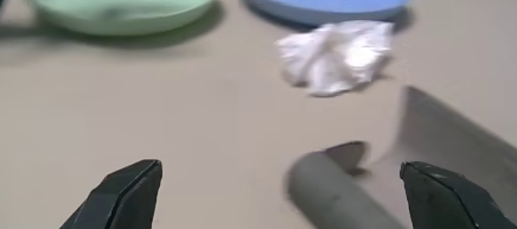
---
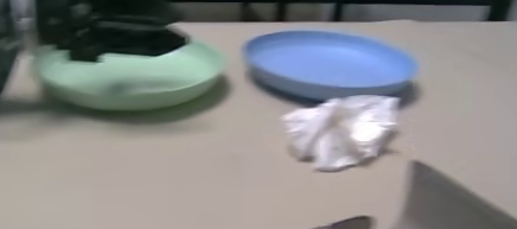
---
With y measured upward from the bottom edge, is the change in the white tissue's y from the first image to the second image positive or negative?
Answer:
negative
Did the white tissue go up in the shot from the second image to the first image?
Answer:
yes
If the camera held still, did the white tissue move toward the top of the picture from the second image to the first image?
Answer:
yes
